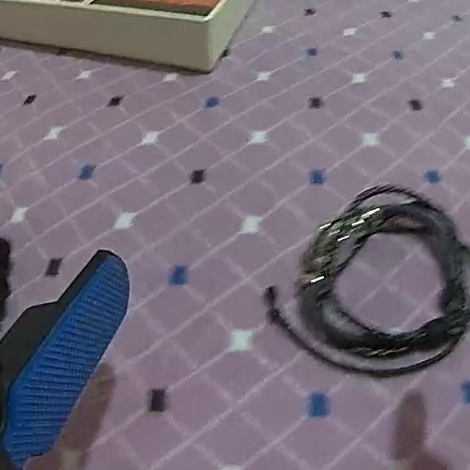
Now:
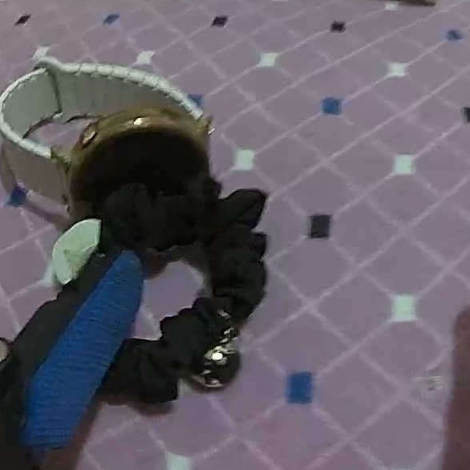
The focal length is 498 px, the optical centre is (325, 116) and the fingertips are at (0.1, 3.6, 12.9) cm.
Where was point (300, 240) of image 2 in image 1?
[39, 277]
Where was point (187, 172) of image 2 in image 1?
out of view
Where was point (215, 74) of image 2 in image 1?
[16, 146]
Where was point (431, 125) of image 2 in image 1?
[158, 186]
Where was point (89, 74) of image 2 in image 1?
out of view
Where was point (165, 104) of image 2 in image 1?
out of view
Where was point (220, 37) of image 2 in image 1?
[26, 114]
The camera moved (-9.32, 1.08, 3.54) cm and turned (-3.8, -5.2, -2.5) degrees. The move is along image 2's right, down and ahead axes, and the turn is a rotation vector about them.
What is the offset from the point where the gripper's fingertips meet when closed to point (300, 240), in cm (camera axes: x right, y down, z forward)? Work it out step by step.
Match in image 1: (39, 277)
Lens distortion: too large to triangulate
Depth ~ 14.4 cm
Right of the camera = (x - centre x) * depth / focal length = (300 - 325) * 14.4 / 498 = -0.7 cm
Down from the camera = (y - centre y) * depth / focal length = (240 - 116) * 14.4 / 498 = 3.6 cm
From the fingertips = (right, down, depth) - fingertips = (-0.7, 3.6, 14.4) - (0.1, 3.6, 12.9) = (-0.8, 0.0, 1.5) cm
Is that point where the fingertips would close? maybe
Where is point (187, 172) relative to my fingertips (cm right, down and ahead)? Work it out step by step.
Match in image 1: out of view, so can't triangulate
Depth ~ 13.9 cm
Right of the camera ~ -4.0 cm
Down from the camera ~ 1.6 cm
From the fingertips = (right, down, depth) - fingertips = (-4.0, 1.6, 13.9) - (0.1, 3.6, 12.9) = (-4.1, -2.0, 1.0) cm
Is that point where the fingertips would close? maybe
